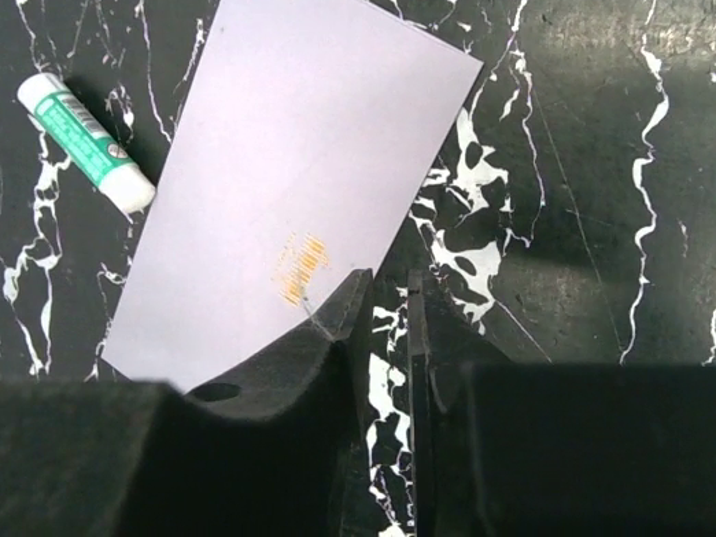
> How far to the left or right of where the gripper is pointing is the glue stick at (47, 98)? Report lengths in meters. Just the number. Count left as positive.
+0.156
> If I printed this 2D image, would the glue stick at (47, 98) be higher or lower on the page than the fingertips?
higher
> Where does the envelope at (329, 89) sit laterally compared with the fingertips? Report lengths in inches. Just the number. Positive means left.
+1.0
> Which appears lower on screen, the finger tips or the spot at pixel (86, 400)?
the spot at pixel (86, 400)
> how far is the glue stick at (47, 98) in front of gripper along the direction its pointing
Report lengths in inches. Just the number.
5.1
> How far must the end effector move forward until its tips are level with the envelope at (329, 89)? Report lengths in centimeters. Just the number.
10.6
